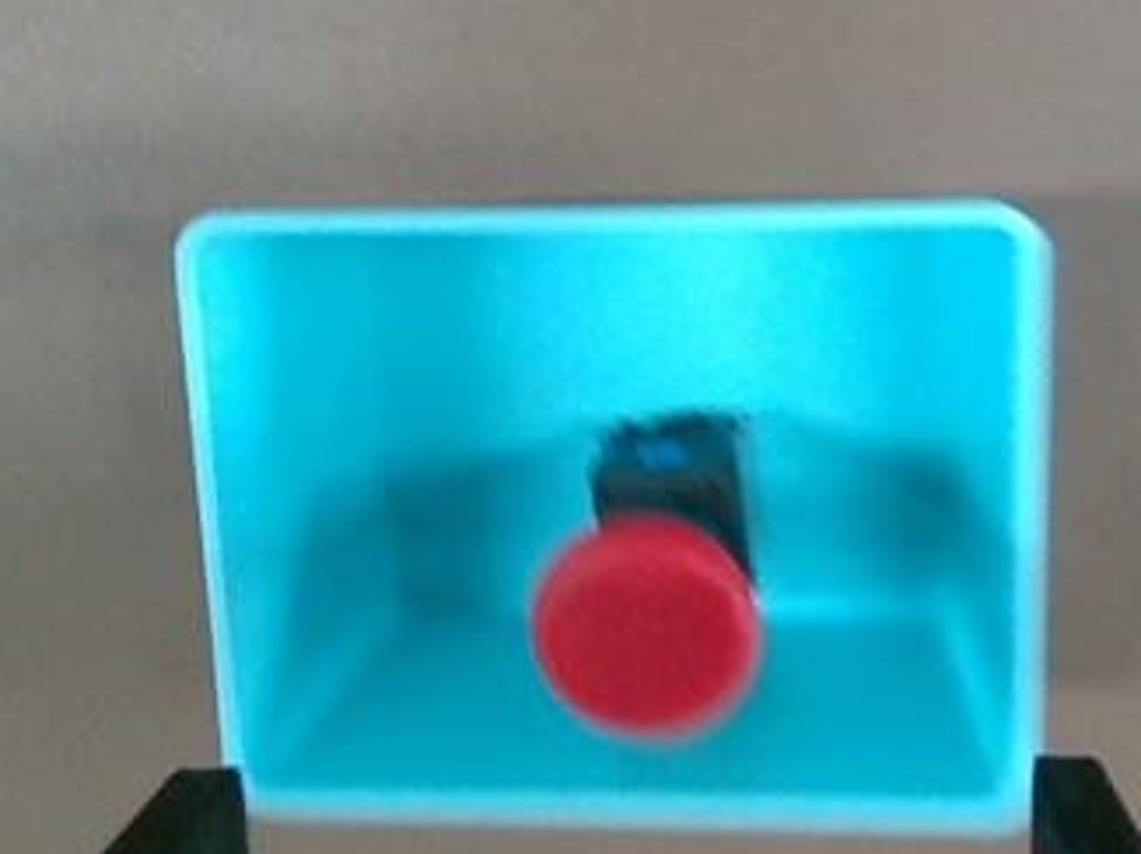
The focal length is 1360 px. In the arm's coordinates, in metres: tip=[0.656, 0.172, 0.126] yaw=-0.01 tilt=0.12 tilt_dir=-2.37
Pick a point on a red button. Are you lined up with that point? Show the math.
Red button: at (645, 617)
Spot straight below the gripper: (698, 608)
Gap right in the picture ≈ -0.008 m
Gap up in the picture ≈ -0.001 m
Picture right, in the arm's axes = (cos(yaw), sin(yaw)) = (cos(-0.01), sin(-0.01)) = (1.000, -0.010)
Picture up, in the arm's axes = (-sin(yaw), cos(yaw)) = (0.010, 1.000)
Move = gap right × picture right + gap up × picture up = -0.008 × (1.000, -0.010) + (-0.001) × (0.010, 1.000) = (-0.008, -0.001) m
Target = tip + move = (0.656, 0.172) + (-0.008, -0.001) = (0.648, 0.171) m
Distance to move = √((-0.008)² + (-0.001)²) = 0.008 m
Lined up (within 0.02 m)? 0.008 < 0.02, so yes
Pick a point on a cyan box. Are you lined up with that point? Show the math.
Cyan box: at (407, 376)
Spot straight below the gripper: (698, 608)
Gap right in the picture ≈ -0.072 m
Gap up in the picture ≈ 0.019 m
Picture right, in the arm's axes = (cos(yaw), sin(yaw)) = (cos(-0.01), sin(-0.01)) = (1.000, -0.010)
Picture up, in the arm's axes = (-sin(yaw), cos(yaw)) = (0.010, 1.000)
Move = gap right × picture right + gap up × picture up = -0.072 × (1.000, -0.010) + 0.019 × (0.010, 1.000) = (-0.072, 0.020) m
Target = tip + move = (0.656, 0.172) + (-0.072, 0.020) = (0.584, 0.192) m
Distance to move = √((-0.072)² + 0.020²) = 0.075 m
Lined up (within 0.02 m)? 0.075 ≥ 0.02, so no
